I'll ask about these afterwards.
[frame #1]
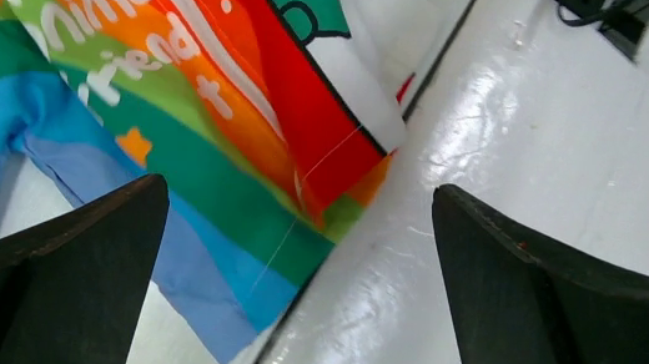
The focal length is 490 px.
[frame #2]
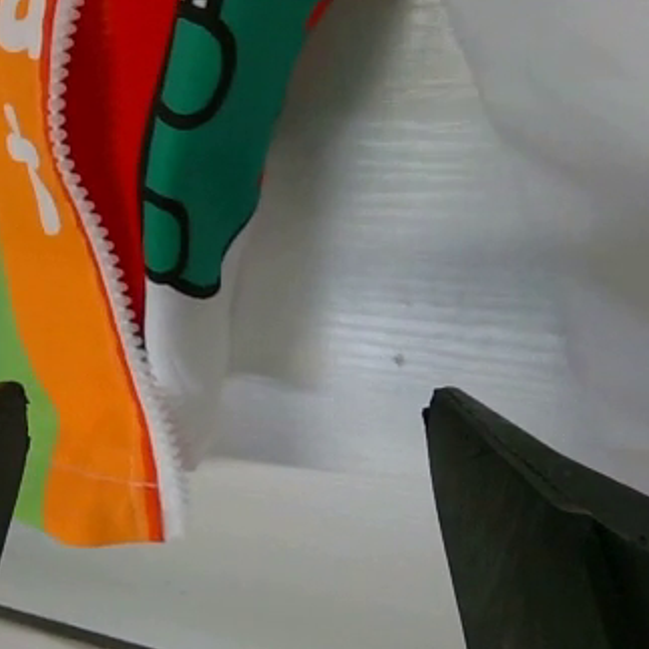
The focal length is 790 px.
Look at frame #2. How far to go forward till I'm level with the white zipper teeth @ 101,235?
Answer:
Approx. 0.050 m
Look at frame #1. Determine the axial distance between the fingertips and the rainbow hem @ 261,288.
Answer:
Approx. 0.027 m
